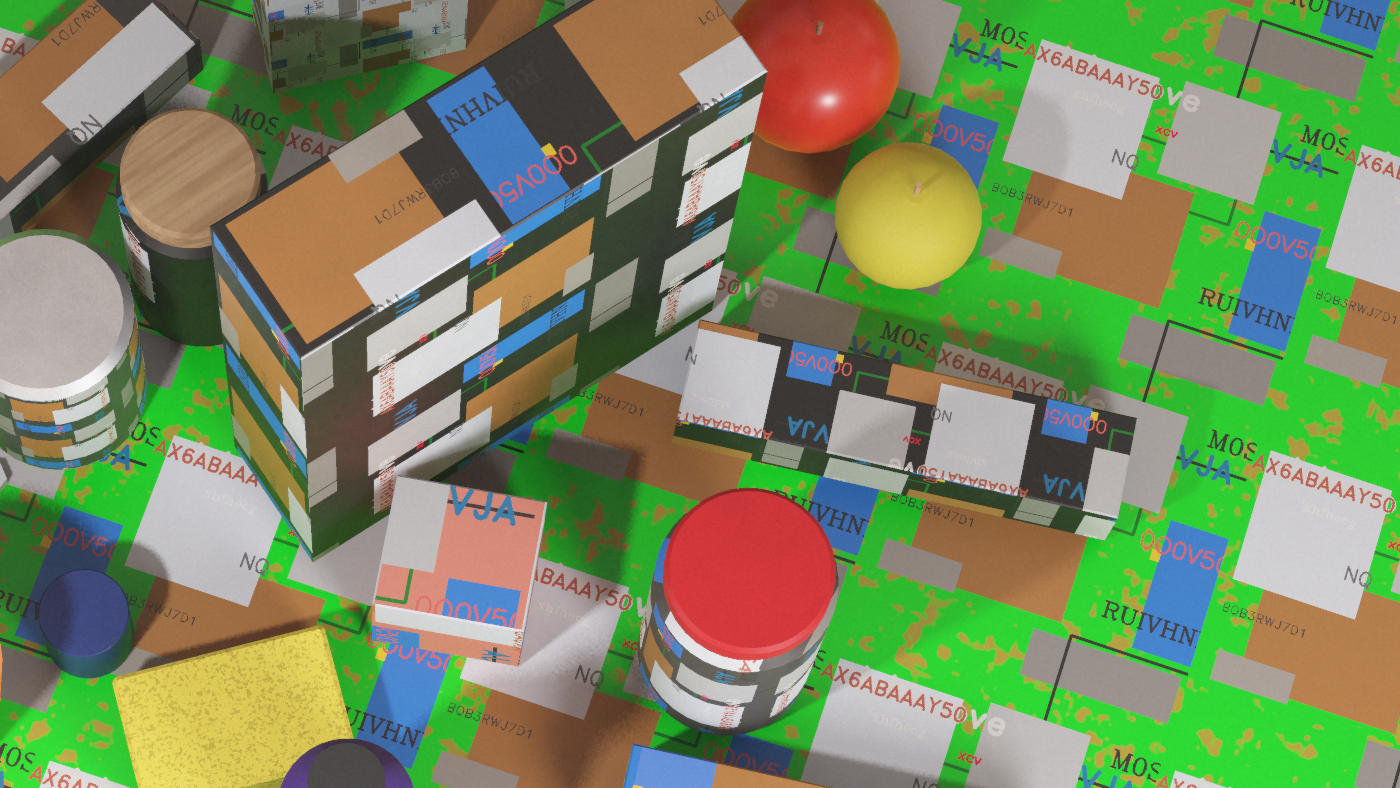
(1) Report the depth value at the jar at (737, 611).
1) 1.73 m
2) 1.04 m
Solution: 1
(2) What distance separates the cylinder at (86, 623) from the camera?
1) 1.82 m
2) 3.24 m
Solution: 1
(3) camera to the box at (457, 570) distance pls
1) 1.81 m
2) 0.87 m
3) 0.42 m
Solution: 1
(4) Tell me how far into the scene the can at (66, 351) sits, measured from the camera.
1) 0.45 m
2) 0.89 m
3) 1.78 m
4) 0.23 m
Solution: 3
